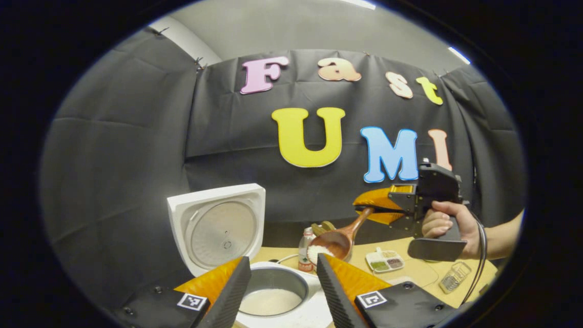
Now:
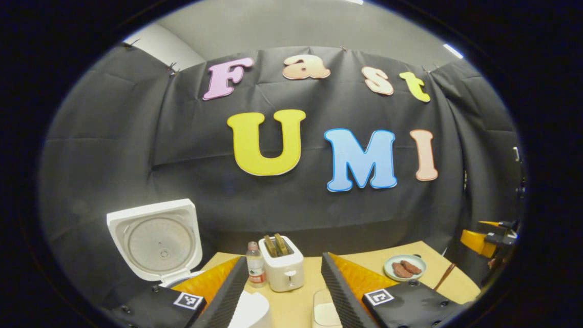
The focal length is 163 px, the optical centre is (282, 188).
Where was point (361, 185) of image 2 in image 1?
[391, 177]
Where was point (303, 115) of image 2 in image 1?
[342, 113]
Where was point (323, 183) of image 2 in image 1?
[360, 175]
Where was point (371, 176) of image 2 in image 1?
[399, 169]
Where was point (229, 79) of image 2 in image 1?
[266, 76]
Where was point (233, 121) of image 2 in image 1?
[278, 115]
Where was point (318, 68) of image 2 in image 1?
[350, 72]
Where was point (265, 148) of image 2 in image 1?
[309, 141]
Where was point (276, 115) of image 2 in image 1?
[319, 112]
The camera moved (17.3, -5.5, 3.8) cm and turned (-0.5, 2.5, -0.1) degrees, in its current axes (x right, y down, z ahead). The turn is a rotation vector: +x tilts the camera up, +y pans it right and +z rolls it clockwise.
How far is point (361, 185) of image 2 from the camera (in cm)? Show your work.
Same point in image 1: (391, 177)
Lens distortion: too large to triangulate
Depth ~ 71.3 cm
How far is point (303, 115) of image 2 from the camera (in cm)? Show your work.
Same point in image 1: (342, 113)
Lens distortion: too large to triangulate
Depth ~ 68.0 cm
